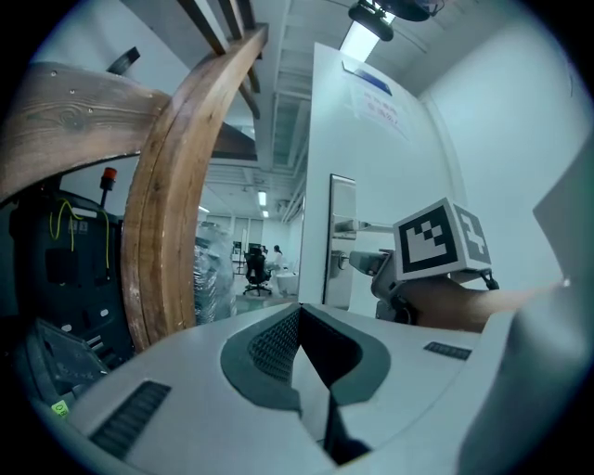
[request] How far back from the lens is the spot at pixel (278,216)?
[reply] 3.49 metres
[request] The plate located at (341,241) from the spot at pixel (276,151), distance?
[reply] 2.46 metres
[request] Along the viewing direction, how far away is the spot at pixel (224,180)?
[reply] 2.98 metres
